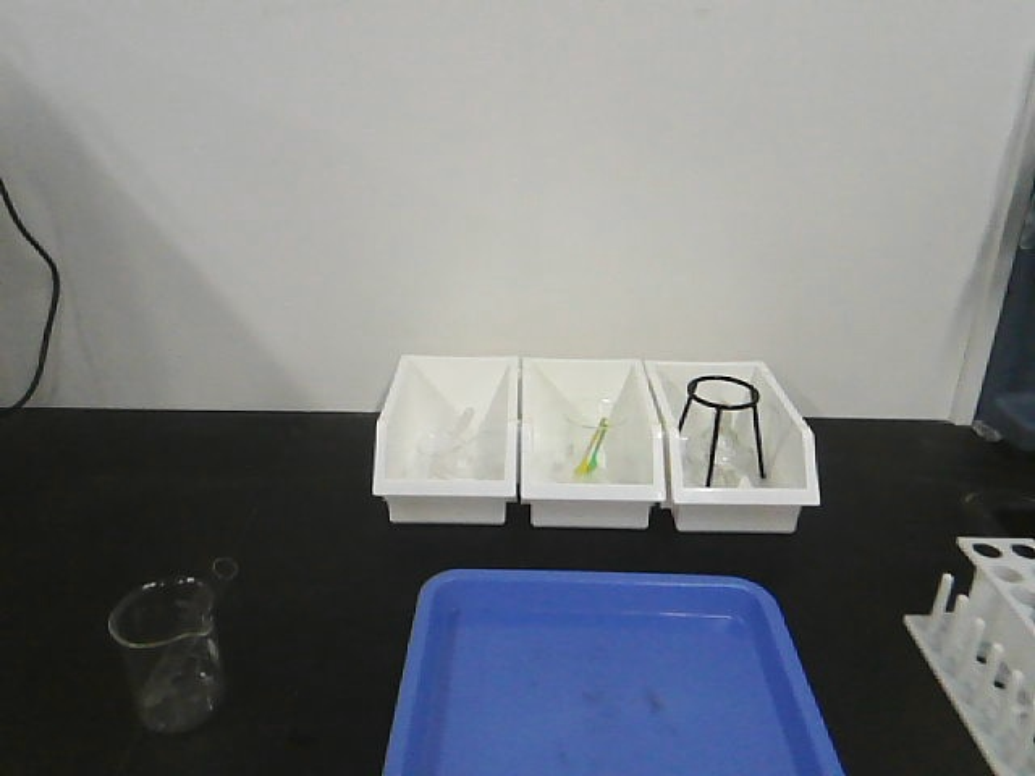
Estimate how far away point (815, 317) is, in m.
1.097
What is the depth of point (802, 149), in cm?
100.8
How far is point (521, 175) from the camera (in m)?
1.018
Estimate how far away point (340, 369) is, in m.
1.129
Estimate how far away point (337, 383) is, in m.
1.139
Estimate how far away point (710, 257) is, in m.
1.053
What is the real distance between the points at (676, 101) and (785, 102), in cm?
13.5
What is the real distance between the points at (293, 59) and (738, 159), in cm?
56.5
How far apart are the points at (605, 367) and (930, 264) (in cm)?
45.2
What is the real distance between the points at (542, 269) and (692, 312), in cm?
21.4
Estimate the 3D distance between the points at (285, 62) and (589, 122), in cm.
37.9
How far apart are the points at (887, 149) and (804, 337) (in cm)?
26.1
